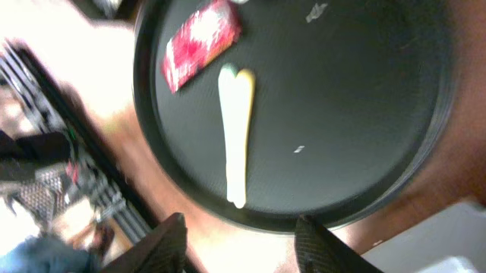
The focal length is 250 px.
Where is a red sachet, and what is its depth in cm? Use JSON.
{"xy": [208, 32], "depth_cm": 29.3}
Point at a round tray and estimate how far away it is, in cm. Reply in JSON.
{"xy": [350, 67], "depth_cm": 26.2}
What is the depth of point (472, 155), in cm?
24.2
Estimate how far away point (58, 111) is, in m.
0.410
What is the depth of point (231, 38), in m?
0.290
